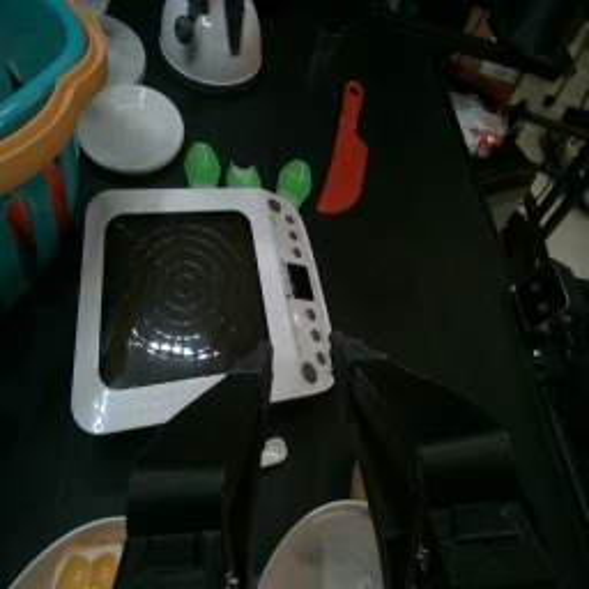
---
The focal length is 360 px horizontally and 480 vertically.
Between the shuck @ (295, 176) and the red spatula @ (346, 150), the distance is 82 mm.
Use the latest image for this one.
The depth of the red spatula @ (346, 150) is 386 mm.
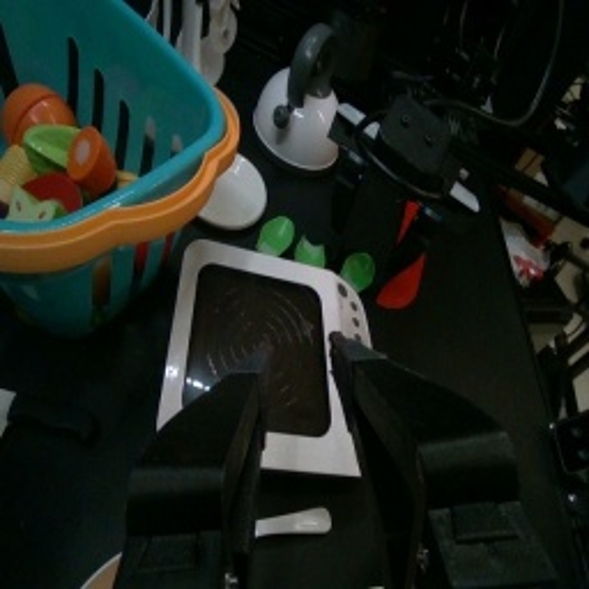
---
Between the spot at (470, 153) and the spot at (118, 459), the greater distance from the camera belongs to the spot at (470, 153).
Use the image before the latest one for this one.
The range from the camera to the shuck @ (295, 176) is 333 mm.
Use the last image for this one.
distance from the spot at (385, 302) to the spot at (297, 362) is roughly 135 mm
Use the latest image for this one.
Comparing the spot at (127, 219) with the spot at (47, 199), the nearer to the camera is the spot at (127, 219).
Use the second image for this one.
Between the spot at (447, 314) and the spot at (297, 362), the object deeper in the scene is the spot at (447, 314).
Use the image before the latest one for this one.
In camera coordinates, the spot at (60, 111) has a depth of 169 mm.
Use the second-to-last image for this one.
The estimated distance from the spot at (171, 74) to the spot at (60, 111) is 237 mm.
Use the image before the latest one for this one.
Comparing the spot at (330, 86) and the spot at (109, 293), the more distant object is the spot at (330, 86).
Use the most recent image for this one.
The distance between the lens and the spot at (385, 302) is 372 mm.
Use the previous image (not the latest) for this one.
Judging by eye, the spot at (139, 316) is 231 mm from the camera.
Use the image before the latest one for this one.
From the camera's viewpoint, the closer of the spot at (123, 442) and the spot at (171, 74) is the spot at (123, 442).
